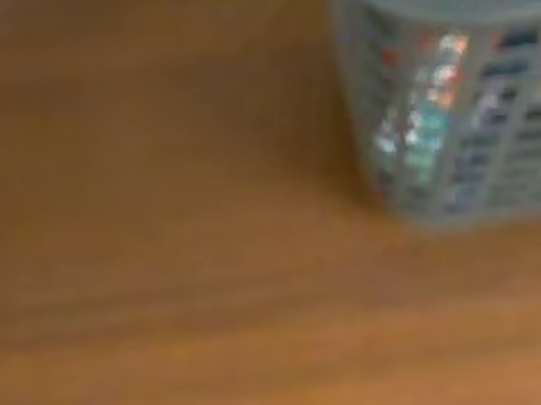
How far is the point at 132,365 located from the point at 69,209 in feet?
0.49

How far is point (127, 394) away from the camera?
1.706 ft

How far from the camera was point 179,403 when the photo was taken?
20.19 inches

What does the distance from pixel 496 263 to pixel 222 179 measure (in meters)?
0.23

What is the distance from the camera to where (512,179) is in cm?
49.5

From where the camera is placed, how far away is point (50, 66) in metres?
0.69

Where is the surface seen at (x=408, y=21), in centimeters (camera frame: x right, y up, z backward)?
(6.0, 7.8, -31.7)

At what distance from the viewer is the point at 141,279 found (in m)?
0.57

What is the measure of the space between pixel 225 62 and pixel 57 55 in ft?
0.51

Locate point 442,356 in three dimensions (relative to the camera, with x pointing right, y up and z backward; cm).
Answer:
(12.3, -11.0, -51.5)

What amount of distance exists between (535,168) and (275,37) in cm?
29.7

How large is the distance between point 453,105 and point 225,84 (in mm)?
304

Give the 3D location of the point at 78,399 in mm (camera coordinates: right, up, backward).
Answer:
(-135, -139, -521)

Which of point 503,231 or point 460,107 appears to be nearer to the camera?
point 460,107

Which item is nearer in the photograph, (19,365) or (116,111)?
(19,365)

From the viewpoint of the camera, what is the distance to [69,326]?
21.66 inches

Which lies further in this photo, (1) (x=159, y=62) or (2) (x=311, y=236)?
(1) (x=159, y=62)

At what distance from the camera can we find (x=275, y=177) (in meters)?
0.60

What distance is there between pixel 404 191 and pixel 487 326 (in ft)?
0.38

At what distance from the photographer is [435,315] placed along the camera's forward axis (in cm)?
53.1

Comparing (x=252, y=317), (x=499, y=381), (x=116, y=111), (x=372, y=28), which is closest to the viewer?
(x=372, y=28)

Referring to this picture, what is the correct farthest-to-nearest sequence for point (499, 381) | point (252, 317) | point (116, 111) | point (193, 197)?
point (116, 111) → point (193, 197) → point (252, 317) → point (499, 381)

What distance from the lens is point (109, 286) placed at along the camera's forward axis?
566mm
